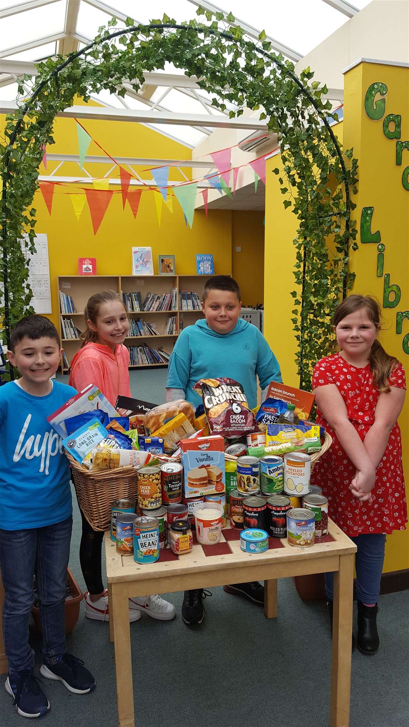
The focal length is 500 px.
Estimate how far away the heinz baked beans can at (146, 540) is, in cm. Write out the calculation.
Opposite edges: (145, 516), (145, 563)
Real span ~ 12.1 cm
Apparent span = 563 - 516 = 47 px
Distance = focal length * real span / apparent span = 500 * 12.1 / 47 = 128.7 cm
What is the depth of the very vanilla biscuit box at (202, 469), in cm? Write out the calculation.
Opposite edges: (197, 433), (197, 497)
Real span ~ 17.7 cm
Apparent span = 497 - 433 = 64 px
Distance = focal length * real span / apparent span = 500 * 17.7 / 64 = 138.3 cm
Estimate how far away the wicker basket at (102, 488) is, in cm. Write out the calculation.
Opposite edges: (67, 454), (108, 530)
Real span ~ 24.0 cm
Apparent span = sqrt((108 - 67)**2 + (530 - 454)**2) = 86 px
Distance = focal length * real span / apparent span = 500 * 24.0 / 86 = 139.5 cm
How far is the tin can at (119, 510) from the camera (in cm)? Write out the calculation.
Opposite edges: (134, 502), (110, 537)
Real span ~ 11.6 cm
Apparent span = sqrt((134 - 110)**2 + (537 - 502)**2) = 42 px
Distance = focal length * real span / apparent span = 500 * 11.6 / 42 = 138.1 cm
